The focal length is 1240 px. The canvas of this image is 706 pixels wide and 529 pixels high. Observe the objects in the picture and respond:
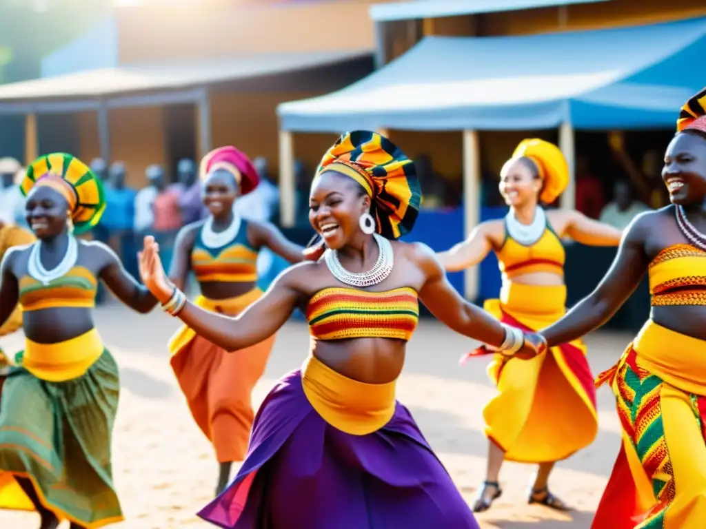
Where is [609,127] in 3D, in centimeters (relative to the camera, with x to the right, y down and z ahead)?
(309, -166, 1495)

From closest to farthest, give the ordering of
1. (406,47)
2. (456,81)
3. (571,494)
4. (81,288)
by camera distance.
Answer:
(81,288), (571,494), (456,81), (406,47)

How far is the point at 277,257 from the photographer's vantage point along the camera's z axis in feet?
52.5

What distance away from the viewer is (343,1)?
23.0 metres

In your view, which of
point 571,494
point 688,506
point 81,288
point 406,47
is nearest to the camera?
point 688,506

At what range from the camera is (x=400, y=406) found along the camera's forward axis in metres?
4.79

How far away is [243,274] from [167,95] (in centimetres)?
1438

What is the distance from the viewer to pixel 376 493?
4.46 m

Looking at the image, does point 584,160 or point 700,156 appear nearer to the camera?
point 700,156

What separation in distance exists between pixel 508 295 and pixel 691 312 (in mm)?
2617

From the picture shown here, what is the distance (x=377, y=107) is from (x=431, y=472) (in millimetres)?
11547

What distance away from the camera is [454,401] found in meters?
10.2

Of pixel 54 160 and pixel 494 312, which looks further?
pixel 494 312

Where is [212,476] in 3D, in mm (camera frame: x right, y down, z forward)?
(-883, 1335, 7816)

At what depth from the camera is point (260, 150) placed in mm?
24781

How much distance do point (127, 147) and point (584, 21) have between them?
1156 centimetres

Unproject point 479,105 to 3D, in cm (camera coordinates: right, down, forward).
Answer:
(149, -187, 1465)

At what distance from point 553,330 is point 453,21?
49.1 feet

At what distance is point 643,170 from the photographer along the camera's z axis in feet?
58.2

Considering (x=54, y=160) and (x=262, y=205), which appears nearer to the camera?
(x=54, y=160)

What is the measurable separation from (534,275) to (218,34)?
62.2 feet

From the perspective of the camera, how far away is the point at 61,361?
19.5ft

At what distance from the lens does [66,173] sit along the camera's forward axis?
6168 mm
